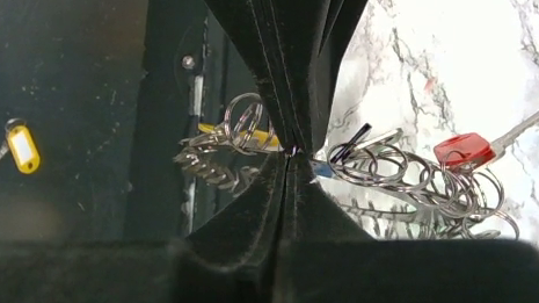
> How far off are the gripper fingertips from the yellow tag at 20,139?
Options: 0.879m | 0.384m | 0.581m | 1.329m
0.384m
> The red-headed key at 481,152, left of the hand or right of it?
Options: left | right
right
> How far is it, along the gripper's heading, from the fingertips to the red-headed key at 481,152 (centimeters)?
2.0cm.
